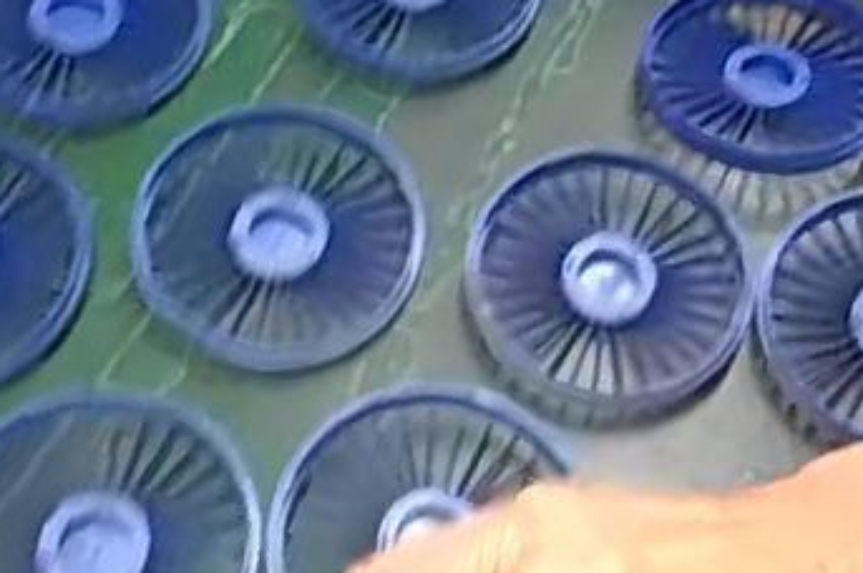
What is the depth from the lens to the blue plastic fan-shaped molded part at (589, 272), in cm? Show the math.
Opposite edges: (462, 289), (751, 289)
Real size across the line of sight: about 9.1 cm
Size in the image = 751 - 462 = 289 px
Focal length: about 1520 px
Depth = focal length * real size / size in the image = 1520 * 9.1 / 289 = 47.9 cm
